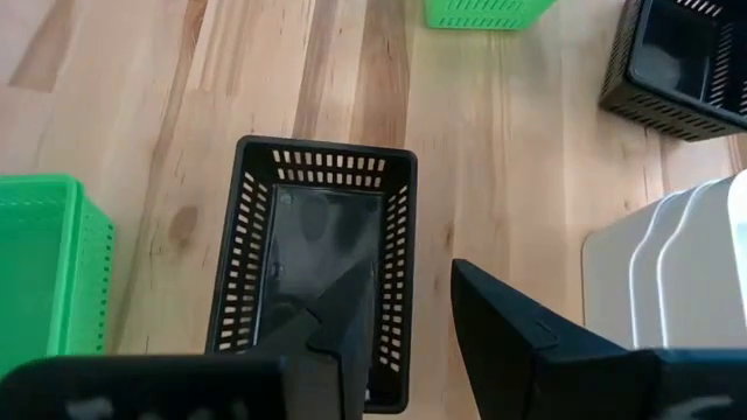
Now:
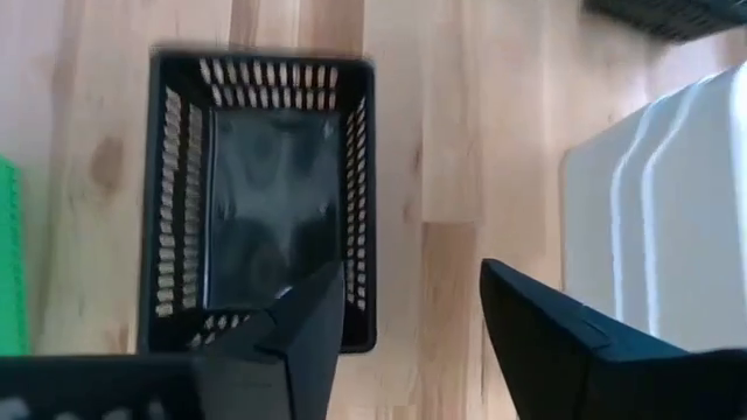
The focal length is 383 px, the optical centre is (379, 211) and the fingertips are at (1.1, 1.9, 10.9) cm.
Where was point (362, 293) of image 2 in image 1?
[396, 357]
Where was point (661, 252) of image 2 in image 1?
[676, 333]
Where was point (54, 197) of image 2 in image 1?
[138, 253]
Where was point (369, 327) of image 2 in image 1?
[402, 388]
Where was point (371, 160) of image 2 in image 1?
[411, 237]
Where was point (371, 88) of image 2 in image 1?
[414, 173]
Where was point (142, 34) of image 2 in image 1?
[225, 126]
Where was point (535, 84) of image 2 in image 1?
[557, 173]
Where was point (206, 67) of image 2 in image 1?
[277, 151]
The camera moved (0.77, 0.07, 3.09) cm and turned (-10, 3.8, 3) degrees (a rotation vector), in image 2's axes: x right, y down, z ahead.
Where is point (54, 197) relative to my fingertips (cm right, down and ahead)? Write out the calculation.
Match in image 1: (138, 253)
Lens distortion: small
Without the rotation = (138, 253) rotated by (10, -3.8, -3) degrees = (104, 200)
Shift in x = 104 - 54 = 50 px
Pixels from centre = 104 - 379 = -275 px
Depth = (focal length * move right - pixels from centre * move ahead) / shift = (383 * 0.77 - (-275) * 3.09) / 50 = (294.91 - (-849.75)) / 50 = 1144.66 / 50 = 22.9 cm
Right of the camera ~ -19.8 cm
Down from the camera ~ -0.8 cm
From the fingertips = (right, down, depth) - fingertips = (-19.8, -0.8, 22.9) - (1.1, 1.9, 10.9) = (-20.9, -2.7, 12.0) cm
Between the fingers? no
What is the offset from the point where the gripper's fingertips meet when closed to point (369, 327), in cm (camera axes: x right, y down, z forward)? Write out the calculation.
Match in image 1: (402, 388)
Lens distortion: small, but there's too little parallax to triangulate reliably
Depth by eye ~ 19.2 cm
Right of the camera = (x - centre x) * depth / focal length = (369 - 379) * 19.2 / 383 = -0.5 cm
Down from the camera = (y - centre y) * depth / focal length = (327 - 211) * 19.2 / 383 = 5.8 cm
From the fingertips = (right, down, depth) - fingertips = (-0.5, 5.8, 19.2) - (1.1, 1.9, 10.9) = (-1.6, 3.9, 8.3) cm
Between the fingers? no
